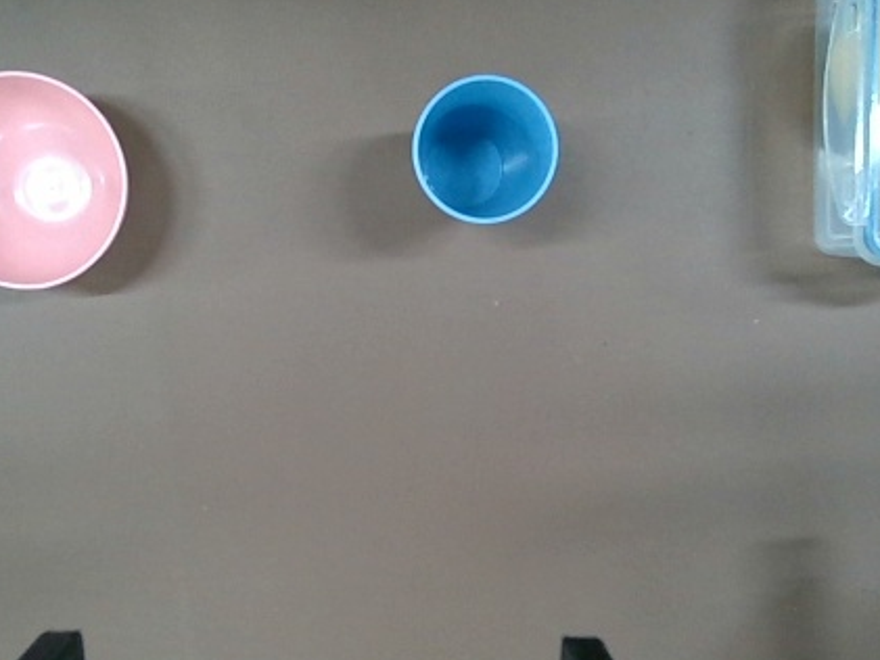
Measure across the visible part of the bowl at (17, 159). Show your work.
Physical size ≈ 13.8 cm
Edges: (19, 72), (19, 289)
Size in pixels = 289 - 72 = 217 px
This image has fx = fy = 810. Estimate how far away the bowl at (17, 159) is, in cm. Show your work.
Depth = focal length · physical size / size in pixels = 810 · 13.8 / 217 = 51.5 cm
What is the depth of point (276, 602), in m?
0.605
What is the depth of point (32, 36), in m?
0.550
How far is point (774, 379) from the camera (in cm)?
59.1
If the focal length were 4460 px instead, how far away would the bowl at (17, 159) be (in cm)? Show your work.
Depth = focal length · physical size / size in pixels = 4460 · 13.8 / 217 = 283.6 cm
